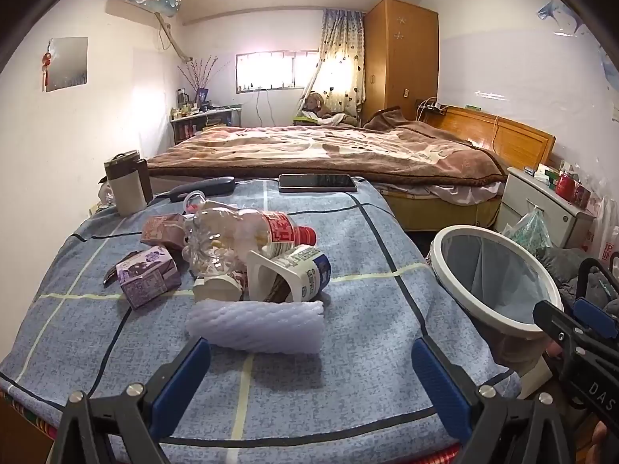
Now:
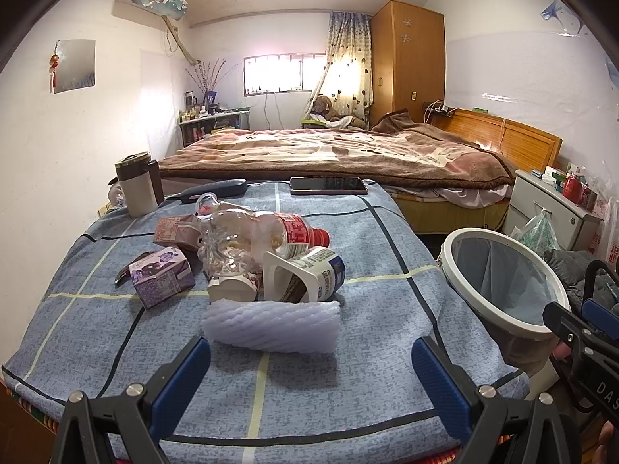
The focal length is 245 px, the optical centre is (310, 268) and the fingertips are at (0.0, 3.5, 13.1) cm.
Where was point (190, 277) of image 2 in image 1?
[176, 277]
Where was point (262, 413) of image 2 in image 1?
[246, 414]
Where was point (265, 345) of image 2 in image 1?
[249, 346]
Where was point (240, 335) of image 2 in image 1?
[224, 335]
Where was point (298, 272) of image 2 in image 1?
[282, 271]
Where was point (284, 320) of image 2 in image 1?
[267, 320]
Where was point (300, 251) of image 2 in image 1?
[285, 250]
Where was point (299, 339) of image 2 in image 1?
[283, 340]
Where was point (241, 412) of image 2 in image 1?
[226, 413]
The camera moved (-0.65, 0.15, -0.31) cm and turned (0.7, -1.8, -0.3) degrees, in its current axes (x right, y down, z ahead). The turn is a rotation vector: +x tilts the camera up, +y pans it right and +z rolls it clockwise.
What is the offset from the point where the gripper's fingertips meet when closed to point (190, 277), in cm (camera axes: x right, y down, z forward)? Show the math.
Match in image 1: (176, 277)
Lens distortion: too large to triangulate
Estimated depth ≈ 25.2 cm
Right of the camera ≈ -13.5 cm
Down from the camera ≈ 1.0 cm
Offset = (right, down, depth) − fingertips = (-13.5, 1.0, 25.2) − (0.0, 3.5, 13.1) = (-13.5, -2.5, 12.1) cm
Between the fingers? no
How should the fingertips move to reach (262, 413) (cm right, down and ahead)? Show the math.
Match in image 1: (246, 414)
Lens distortion: too large to triangulate
Estimated depth ≈ 14.4 cm
Right of the camera ≈ -3.3 cm
Down from the camera ≈ 9.9 cm
Offset = (right, down, depth) − fingertips = (-3.3, 9.9, 14.4) − (0.0, 3.5, 13.1) = (-3.3, 6.4, 1.3) cm
Between the fingers? no
